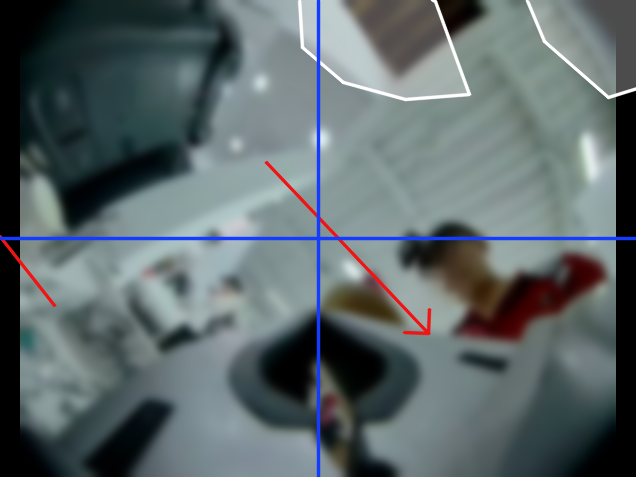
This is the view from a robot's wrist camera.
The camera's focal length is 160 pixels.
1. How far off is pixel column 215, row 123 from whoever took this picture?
approximately 0.42 m
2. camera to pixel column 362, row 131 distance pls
approximately 1.35 m
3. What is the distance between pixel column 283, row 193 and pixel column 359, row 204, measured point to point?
approximately 1.26 m
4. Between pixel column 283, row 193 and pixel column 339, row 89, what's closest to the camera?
pixel column 283, row 193
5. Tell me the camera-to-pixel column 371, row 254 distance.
approximately 2.34 m
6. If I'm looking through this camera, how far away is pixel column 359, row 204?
approximately 2.05 m
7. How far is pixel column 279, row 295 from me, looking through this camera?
approximately 4.62 m
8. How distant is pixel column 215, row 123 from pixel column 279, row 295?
approximately 4.81 m
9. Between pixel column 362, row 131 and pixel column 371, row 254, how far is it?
approximately 1.69 m
